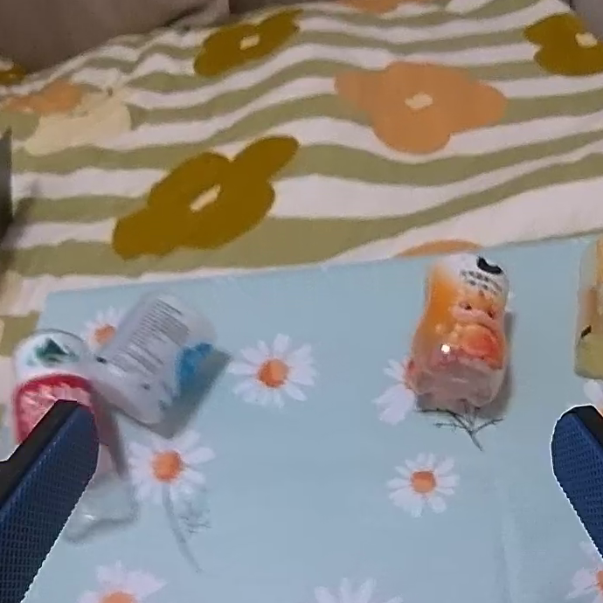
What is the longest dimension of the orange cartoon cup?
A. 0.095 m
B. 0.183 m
A. 0.095 m
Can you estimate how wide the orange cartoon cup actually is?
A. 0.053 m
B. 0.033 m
A. 0.053 m
